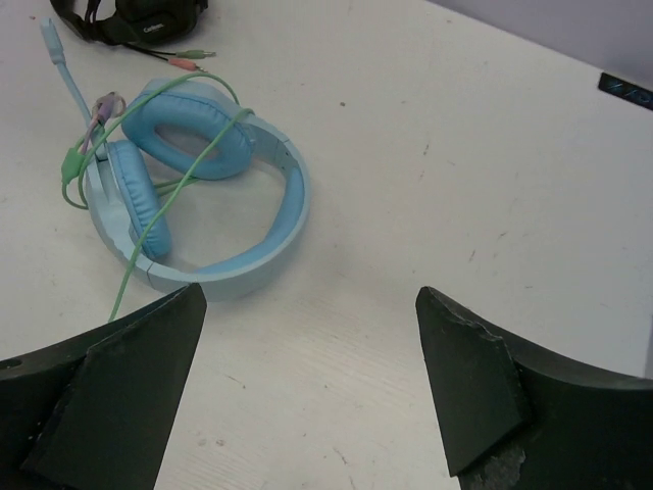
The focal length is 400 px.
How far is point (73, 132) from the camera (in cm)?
44.1
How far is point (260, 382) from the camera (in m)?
0.357
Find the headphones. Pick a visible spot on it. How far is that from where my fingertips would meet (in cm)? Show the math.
Where the fingertips would meet: at (309, 295), depth: about 14.9 cm
Headphones: at (123, 204), depth: about 32.0 cm
Ahead = object depth - fingertip depth = 32.0 - 14.9 = 17.1 cm
Right of the fingertips: about -15.7 cm
Down from the fingertips: about -5.4 cm
Total distance = sqrt(ahead^2 + right^2 + down^2) = sqrt(17.1^2 + (-15.7)^2 + (-5.4)^2) = 23.8 cm
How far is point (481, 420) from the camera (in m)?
0.092
